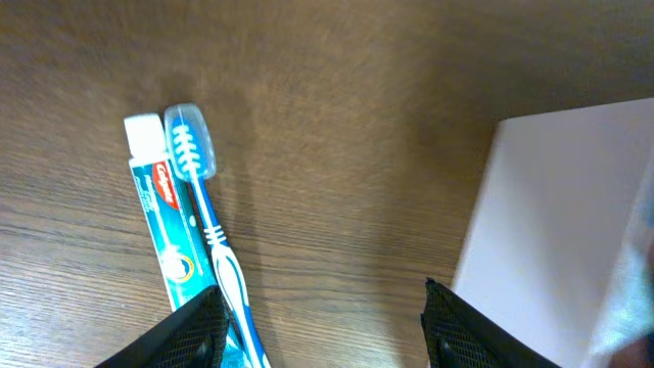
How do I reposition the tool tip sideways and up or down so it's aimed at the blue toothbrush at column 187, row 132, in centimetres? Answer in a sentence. Slide 6.7 cm to the left and 2.5 cm up.
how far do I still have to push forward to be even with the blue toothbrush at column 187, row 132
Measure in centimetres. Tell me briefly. 8.4 cm from the fingertips.
